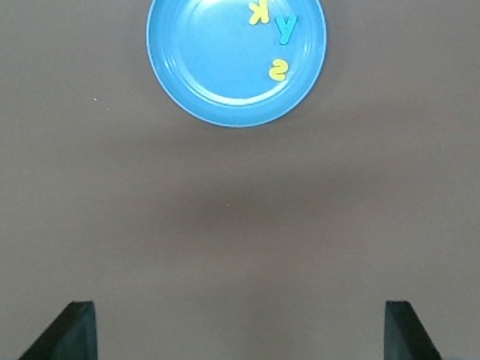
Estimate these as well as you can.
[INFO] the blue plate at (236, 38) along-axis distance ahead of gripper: 15.8 inches
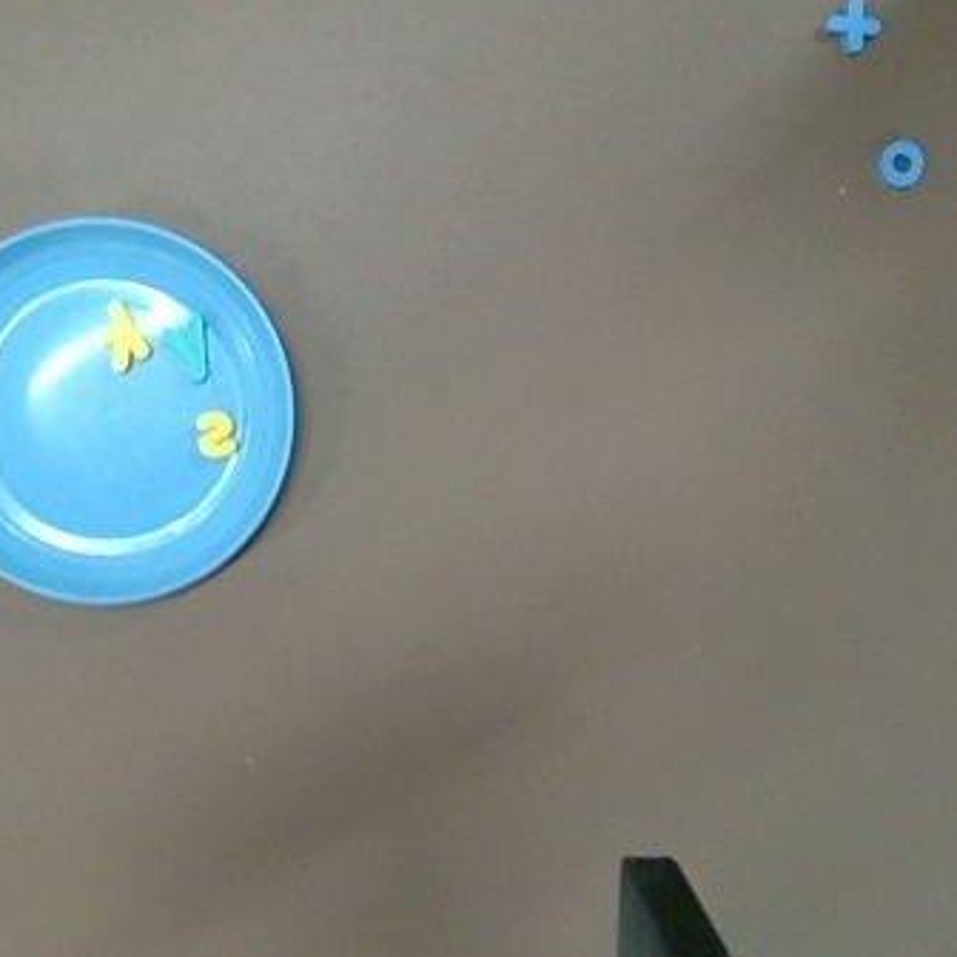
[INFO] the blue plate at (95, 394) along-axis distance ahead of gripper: 16.7 inches
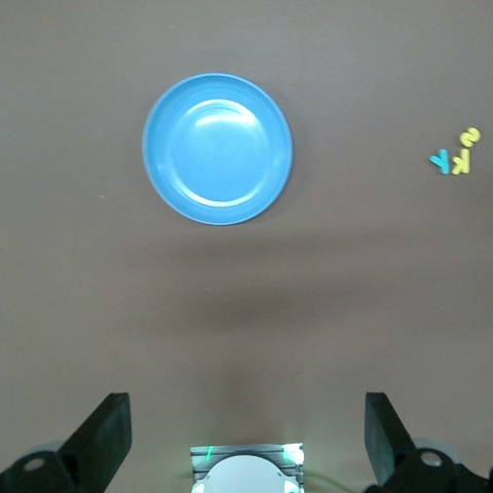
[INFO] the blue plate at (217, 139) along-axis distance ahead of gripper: 15.6 inches
